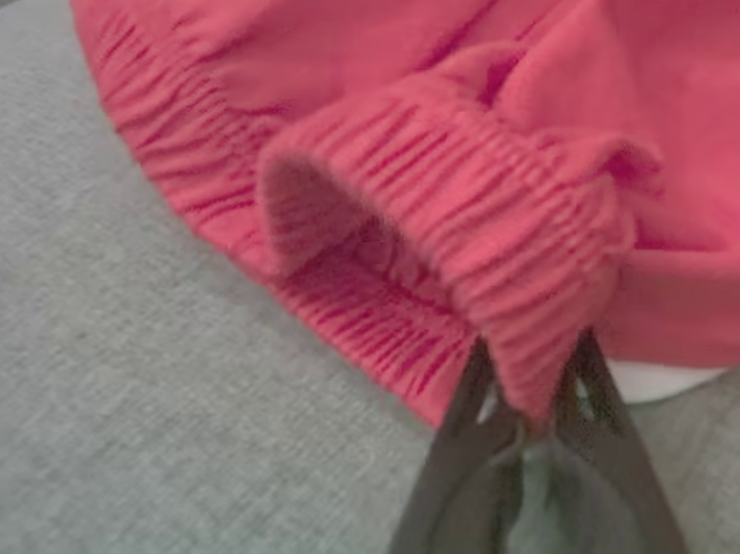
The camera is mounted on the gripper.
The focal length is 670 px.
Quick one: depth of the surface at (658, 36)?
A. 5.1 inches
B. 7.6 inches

A

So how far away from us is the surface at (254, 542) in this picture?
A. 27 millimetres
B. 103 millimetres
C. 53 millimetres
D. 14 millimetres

B

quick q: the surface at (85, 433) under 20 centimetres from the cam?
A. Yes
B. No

A

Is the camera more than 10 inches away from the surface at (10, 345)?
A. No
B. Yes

A

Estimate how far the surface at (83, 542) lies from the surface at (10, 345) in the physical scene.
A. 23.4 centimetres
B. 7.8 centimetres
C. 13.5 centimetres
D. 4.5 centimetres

D

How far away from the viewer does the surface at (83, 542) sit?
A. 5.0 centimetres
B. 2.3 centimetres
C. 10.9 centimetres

C

